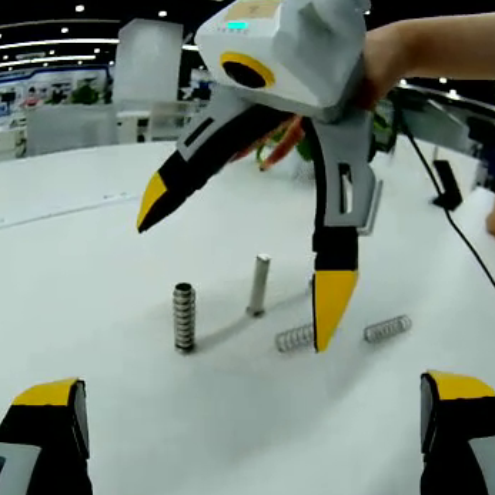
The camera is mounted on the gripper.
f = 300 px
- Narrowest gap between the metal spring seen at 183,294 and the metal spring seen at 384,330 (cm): 14.5
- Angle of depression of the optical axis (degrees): 27
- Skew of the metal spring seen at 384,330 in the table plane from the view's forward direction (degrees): 67
